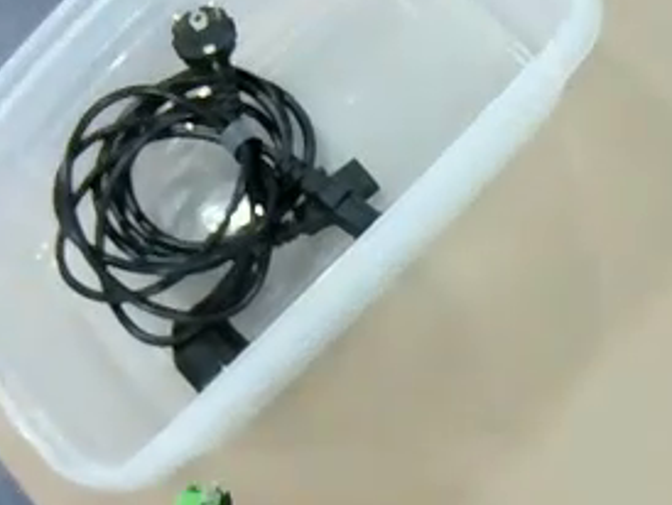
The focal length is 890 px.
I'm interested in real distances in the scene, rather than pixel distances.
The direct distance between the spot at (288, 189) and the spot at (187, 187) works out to eighty-eight millimetres.
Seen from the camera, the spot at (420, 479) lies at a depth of four hundred forty-eight millimetres.
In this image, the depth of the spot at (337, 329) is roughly four hundred fifty-eight millimetres.
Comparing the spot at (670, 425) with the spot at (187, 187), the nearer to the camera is the spot at (670, 425).
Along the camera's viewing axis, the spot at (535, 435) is four hundred thirty-seven millimetres out.
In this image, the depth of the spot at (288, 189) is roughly four hundred sixty millimetres.
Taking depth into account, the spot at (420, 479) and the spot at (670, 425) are one hundred thirty-two millimetres apart.
